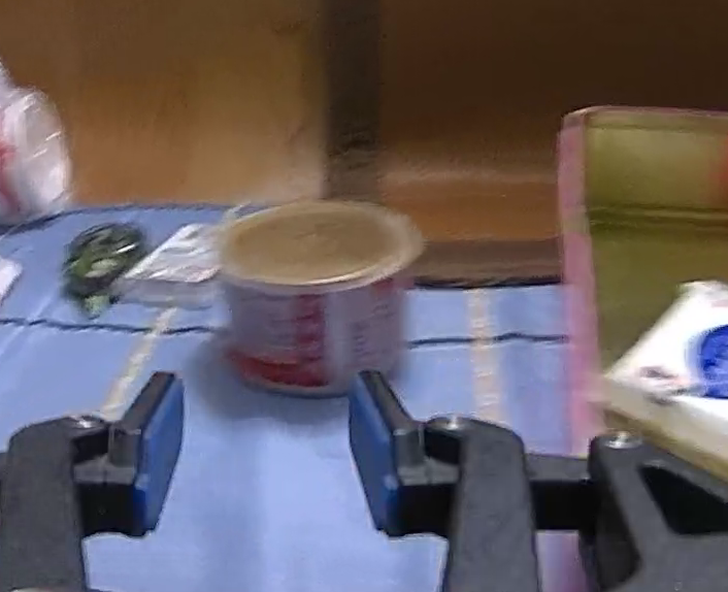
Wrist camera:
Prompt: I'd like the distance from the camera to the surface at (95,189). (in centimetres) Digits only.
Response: 54.5

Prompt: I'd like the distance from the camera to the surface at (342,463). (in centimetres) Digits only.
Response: 27.7

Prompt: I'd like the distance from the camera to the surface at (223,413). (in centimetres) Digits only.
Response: 30.4

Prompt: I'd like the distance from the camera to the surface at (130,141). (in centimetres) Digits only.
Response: 55.8

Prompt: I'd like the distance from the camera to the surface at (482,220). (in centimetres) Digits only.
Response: 45.8

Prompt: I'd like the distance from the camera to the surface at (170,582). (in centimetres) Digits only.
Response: 22.6

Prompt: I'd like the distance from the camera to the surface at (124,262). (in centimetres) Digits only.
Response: 40.9

